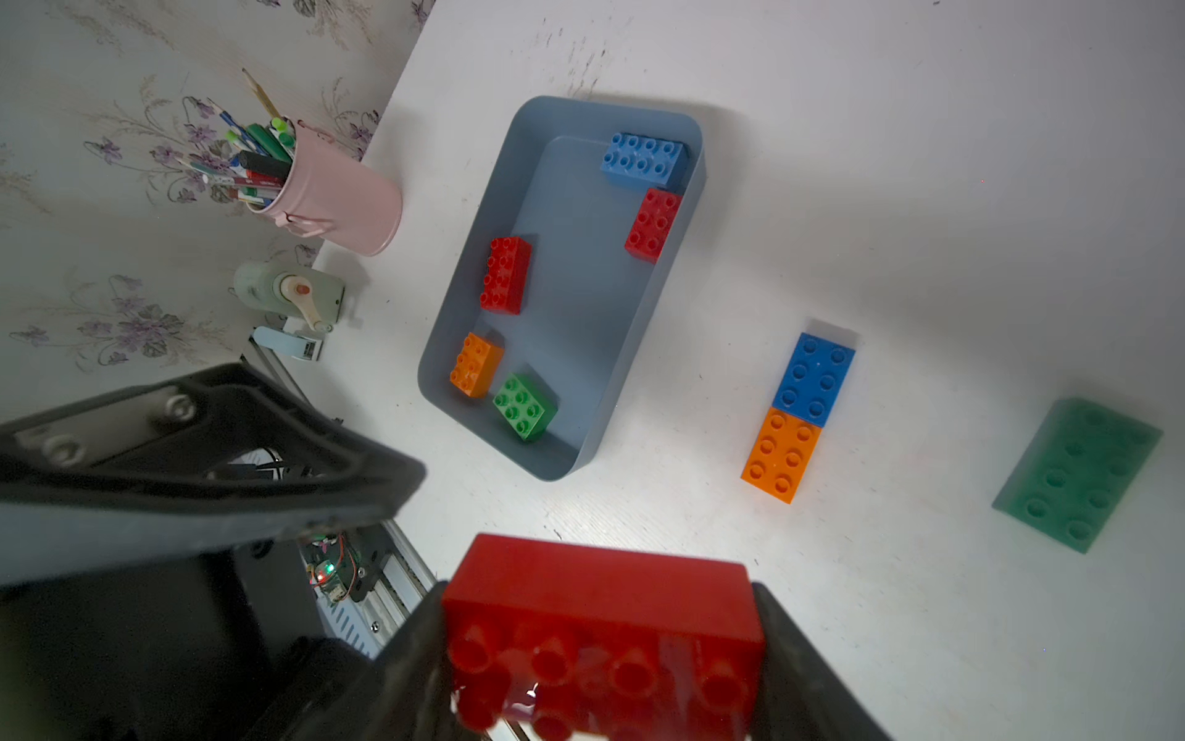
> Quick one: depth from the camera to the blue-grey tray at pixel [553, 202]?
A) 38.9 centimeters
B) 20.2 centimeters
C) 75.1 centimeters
A
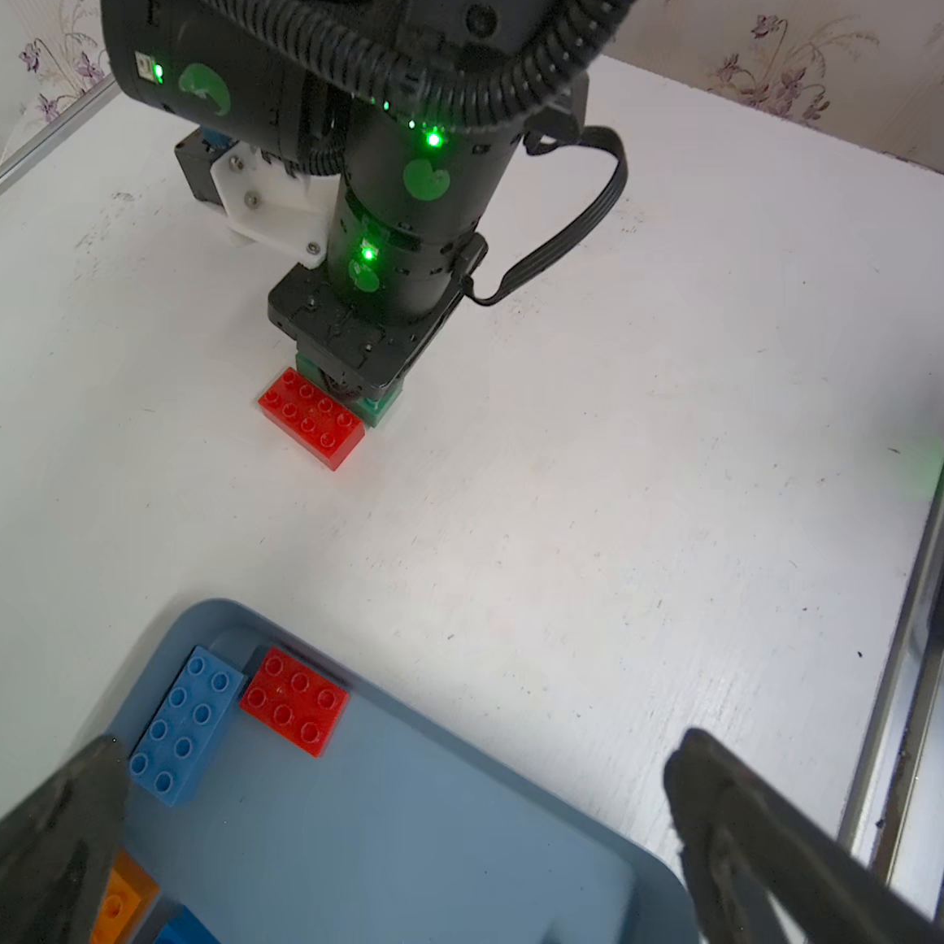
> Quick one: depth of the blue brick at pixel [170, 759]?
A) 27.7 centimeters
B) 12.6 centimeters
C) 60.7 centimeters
A
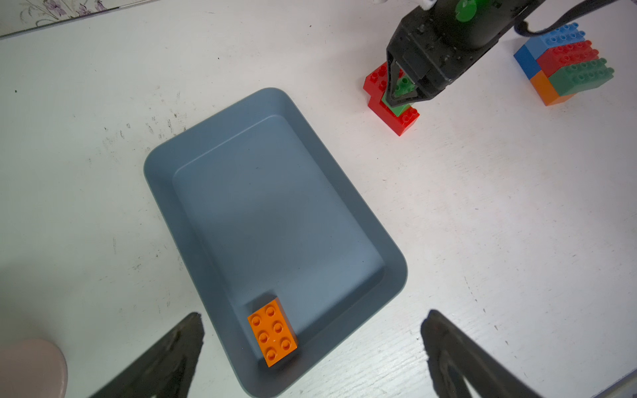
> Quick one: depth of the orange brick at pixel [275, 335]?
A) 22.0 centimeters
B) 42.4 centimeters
A
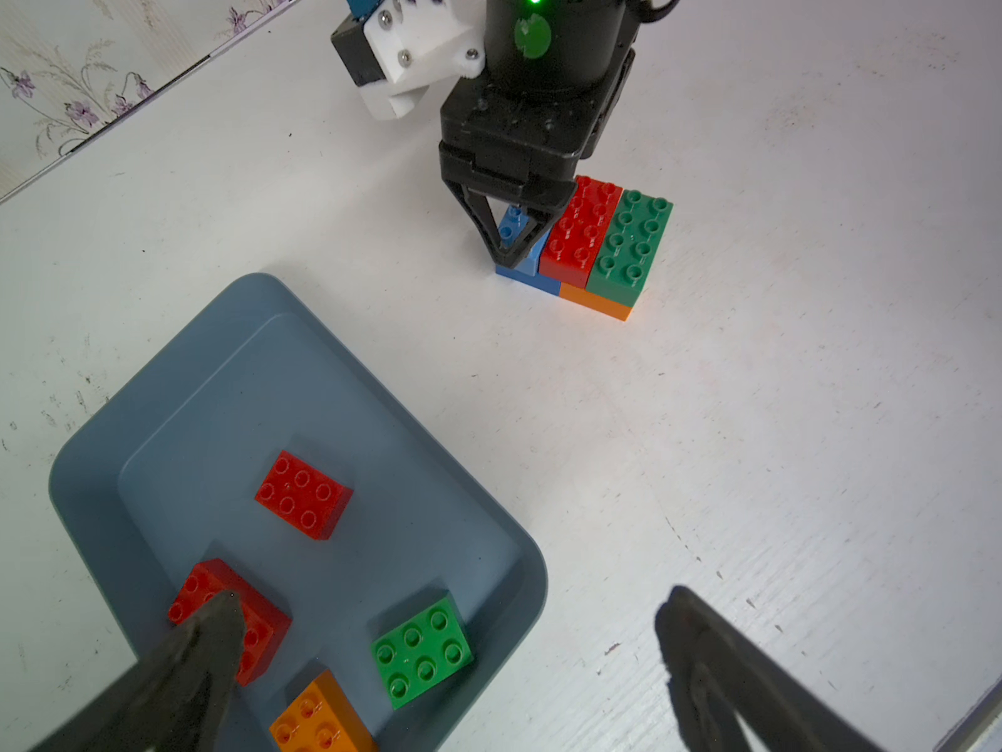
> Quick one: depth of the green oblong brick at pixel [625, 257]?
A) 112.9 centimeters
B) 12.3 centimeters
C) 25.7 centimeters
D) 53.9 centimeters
C
